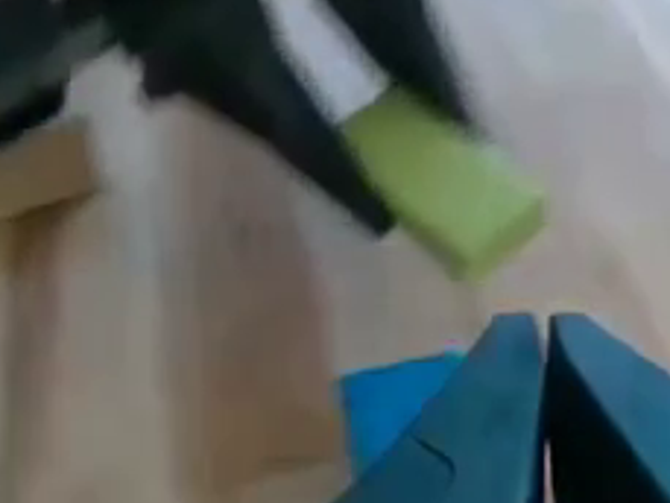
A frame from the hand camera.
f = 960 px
Prompt: Suppose the gripper picks items starting from the bottom of the frame and working up. Which of the blue block @ (390,393) or the green block @ (460,197) does it pick first?
Response: The blue block

Prompt: Discarding the one that sits higher in the picture, which of the green block @ (460,197) or the blue block @ (390,393) is kept?
Response: The blue block

Prompt: If only the right half of the picture were blacked out, would the green block @ (460,197) be mostly blacked out too?
Response: Yes

